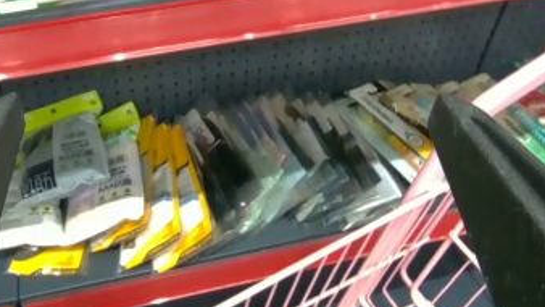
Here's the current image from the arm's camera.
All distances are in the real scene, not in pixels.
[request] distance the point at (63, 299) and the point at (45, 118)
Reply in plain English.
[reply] Straight-line distance, the point at (63, 299) to the point at (45, 118): 27.8 centimeters.
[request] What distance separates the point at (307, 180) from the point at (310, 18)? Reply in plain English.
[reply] distance from the point at (307, 180) to the point at (310, 18) is roughly 36.9 centimeters
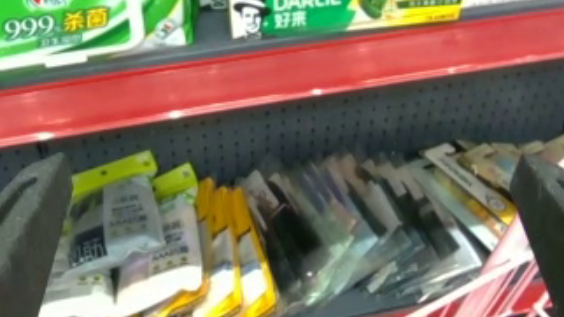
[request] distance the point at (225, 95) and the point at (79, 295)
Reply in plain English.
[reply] Straight-line distance, the point at (225, 95) to the point at (79, 295): 41.4 centimeters.
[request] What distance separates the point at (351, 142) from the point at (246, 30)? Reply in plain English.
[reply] distance from the point at (351, 142) to the point at (246, 30) is roughly 50.9 centimeters
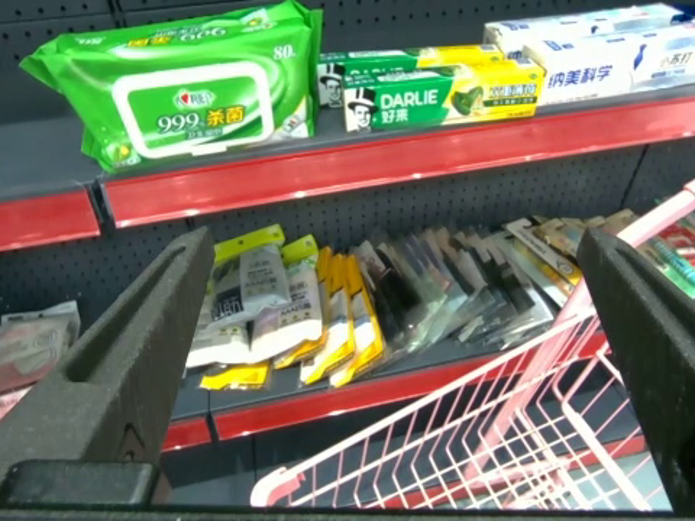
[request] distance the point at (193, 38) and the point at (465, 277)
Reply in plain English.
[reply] Straight-line distance, the point at (193, 38) to the point at (465, 277): 57.2 centimeters.
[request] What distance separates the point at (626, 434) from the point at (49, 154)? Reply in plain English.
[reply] distance from the point at (626, 434) to the point at (49, 154) is roughly 121.8 centimeters
